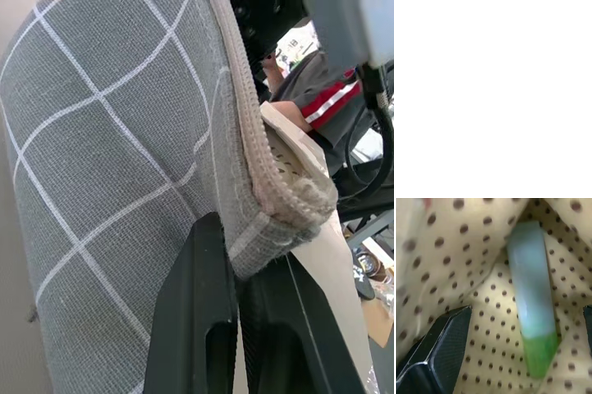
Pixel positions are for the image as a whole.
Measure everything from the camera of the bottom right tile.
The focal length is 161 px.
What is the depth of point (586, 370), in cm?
9.0
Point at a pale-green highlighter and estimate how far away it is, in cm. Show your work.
Pixel: (532, 304)
Opposite edges: (516, 302), (551, 297)
Size in pixels = sqrt((551 - 516)**2 + (302 - 297)**2) = 35 px
Physical size ~ 2.6 cm
Depth = focal length * physical size / size in pixels = 161 * 2.6 / 35 = 12.0 cm
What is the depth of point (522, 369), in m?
0.125
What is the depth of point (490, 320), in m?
0.121
